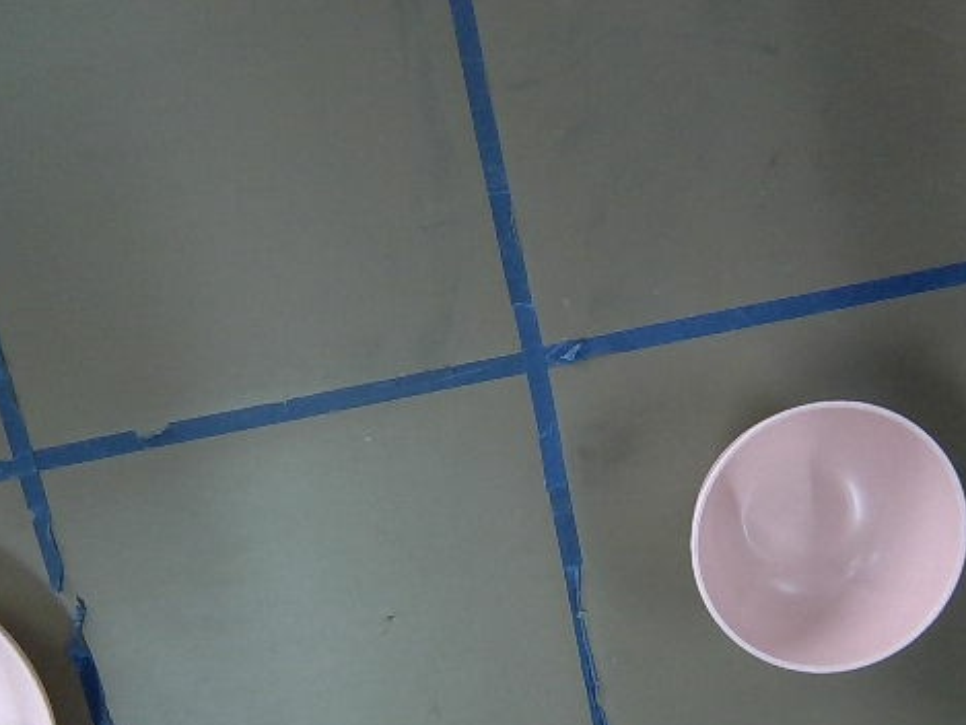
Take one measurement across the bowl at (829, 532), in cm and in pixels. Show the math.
Physical span: about 11.9 cm
Opposite edges: (829, 402), (829, 672)
Apparent span = 672 - 402 = 270 px
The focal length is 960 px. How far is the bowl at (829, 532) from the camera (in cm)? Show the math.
Depth = focal length * physical span / apparent span = 960 * 11.9 / 270 = 42.3 cm
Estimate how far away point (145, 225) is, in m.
0.427
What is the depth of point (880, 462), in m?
0.432
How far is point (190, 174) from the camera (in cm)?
42.4
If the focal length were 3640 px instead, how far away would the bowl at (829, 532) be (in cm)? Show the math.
Depth = focal length * physical span / apparent span = 3640 * 11.9 / 270 = 160.4 cm
